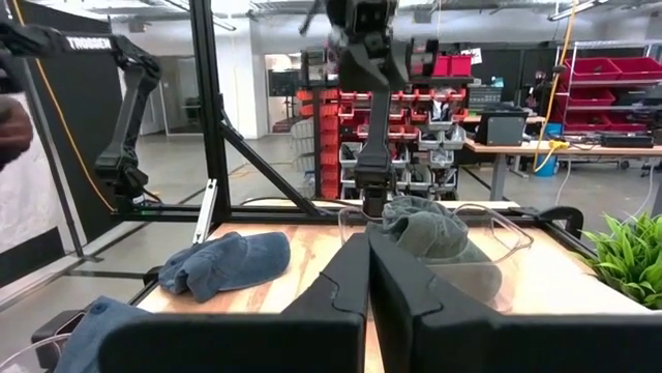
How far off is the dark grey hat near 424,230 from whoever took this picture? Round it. 0.4 m.
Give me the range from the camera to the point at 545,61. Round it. 4.3 m.
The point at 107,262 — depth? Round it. 2.2 m.
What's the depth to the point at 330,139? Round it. 2.6 m.
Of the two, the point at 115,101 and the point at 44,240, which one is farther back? The point at 115,101.
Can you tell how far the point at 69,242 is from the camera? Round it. 2.2 m.
